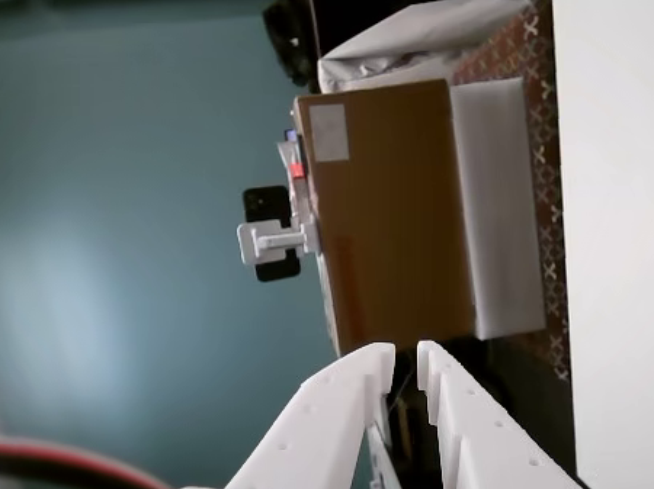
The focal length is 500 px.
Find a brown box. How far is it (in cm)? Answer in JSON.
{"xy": [381, 154], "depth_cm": 84.4}
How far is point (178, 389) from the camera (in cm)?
255.5
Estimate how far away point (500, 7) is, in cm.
123.1
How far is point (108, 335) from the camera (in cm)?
239.9
